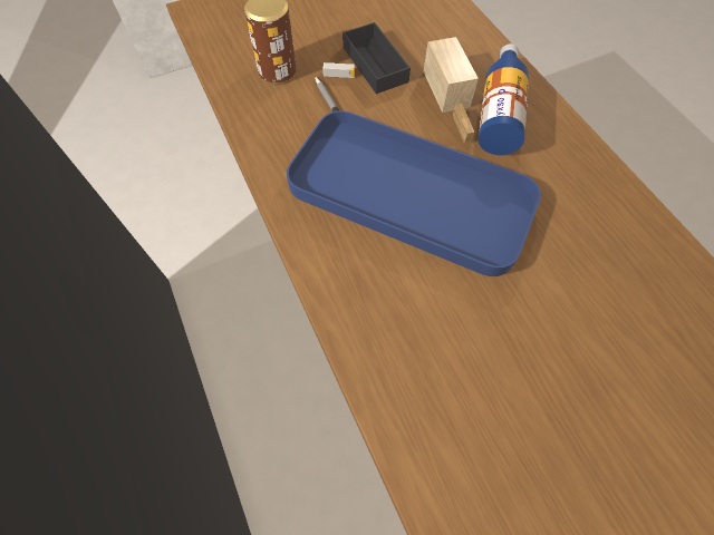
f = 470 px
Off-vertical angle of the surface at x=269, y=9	90°
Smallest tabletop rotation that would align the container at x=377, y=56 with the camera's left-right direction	64°
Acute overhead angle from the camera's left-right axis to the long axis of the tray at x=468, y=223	26°
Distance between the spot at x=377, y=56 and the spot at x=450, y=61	150 millimetres
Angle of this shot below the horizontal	63°
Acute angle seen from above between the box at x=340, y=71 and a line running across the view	4°
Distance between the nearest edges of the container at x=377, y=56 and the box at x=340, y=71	9 millimetres
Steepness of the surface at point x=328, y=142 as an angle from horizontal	0°
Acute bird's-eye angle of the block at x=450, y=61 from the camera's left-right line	76°
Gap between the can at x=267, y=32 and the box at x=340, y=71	47 millimetres
